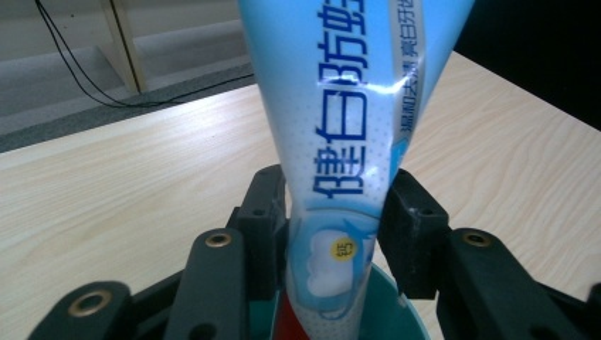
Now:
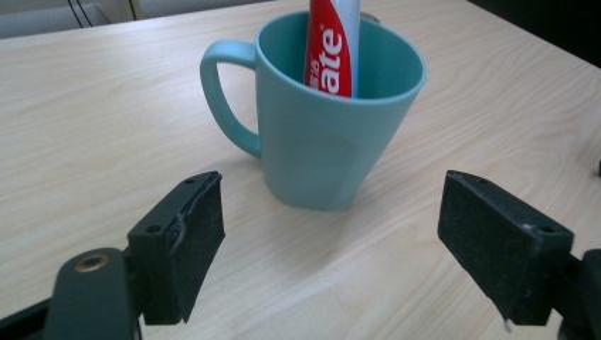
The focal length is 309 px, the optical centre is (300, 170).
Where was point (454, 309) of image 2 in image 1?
out of view
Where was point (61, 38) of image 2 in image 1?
out of view
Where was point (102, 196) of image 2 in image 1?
out of view
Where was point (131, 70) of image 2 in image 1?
[60, 216]
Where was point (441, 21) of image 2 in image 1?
[451, 98]
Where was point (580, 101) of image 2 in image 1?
out of view
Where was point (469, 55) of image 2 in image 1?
[488, 149]
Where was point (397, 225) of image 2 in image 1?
out of view
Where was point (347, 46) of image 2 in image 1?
out of view
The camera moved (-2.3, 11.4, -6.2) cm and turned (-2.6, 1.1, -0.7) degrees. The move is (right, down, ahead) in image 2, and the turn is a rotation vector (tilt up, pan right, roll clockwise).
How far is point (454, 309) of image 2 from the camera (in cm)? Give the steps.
Match in image 1: out of view, so can't triangulate
Estimated depth ≈ 18.3 cm
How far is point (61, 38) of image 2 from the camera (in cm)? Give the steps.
Match in image 1: out of view, so can't triangulate
Estimated depth ≈ 29.5 cm
